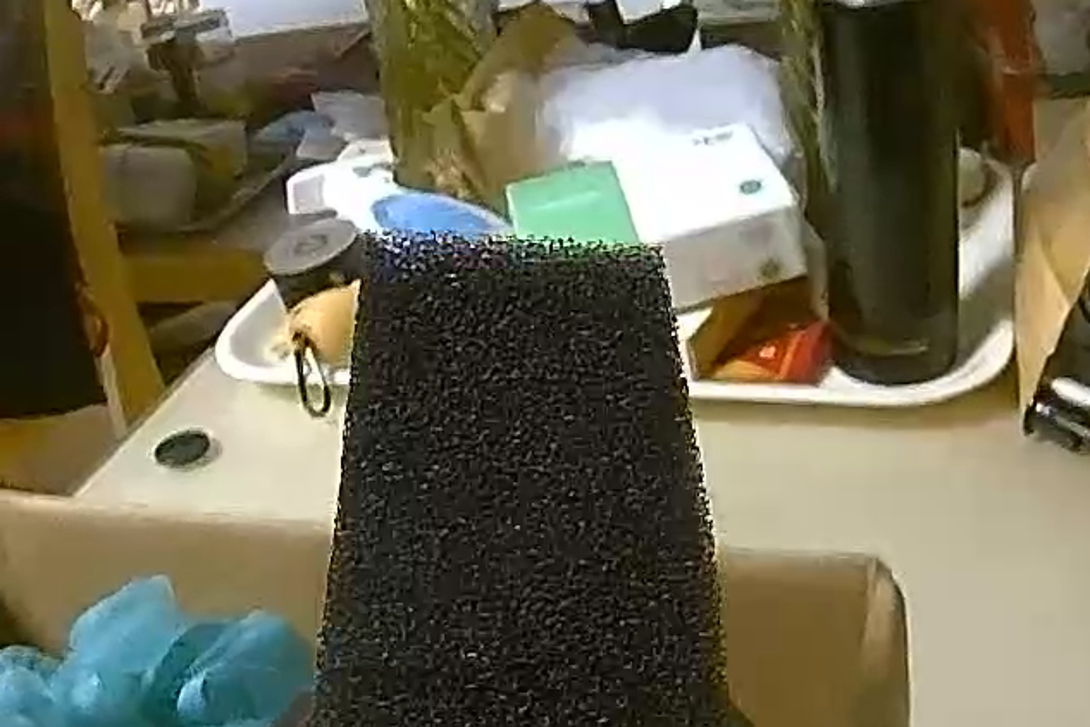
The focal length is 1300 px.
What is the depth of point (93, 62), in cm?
134.2
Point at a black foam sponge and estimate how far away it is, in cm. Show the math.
Position in the image: (519, 602)
Edge pixels: (318, 661), (723, 654)
Size in pixels = √((723 - 318)² + (661 - 654)²) = 405 px
Real size ≈ 3.5 cm
Depth = focal length · real size / size in pixels = 1300 · 3.5 / 405 = 11.2 cm
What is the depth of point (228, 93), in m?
1.30
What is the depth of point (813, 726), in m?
0.27
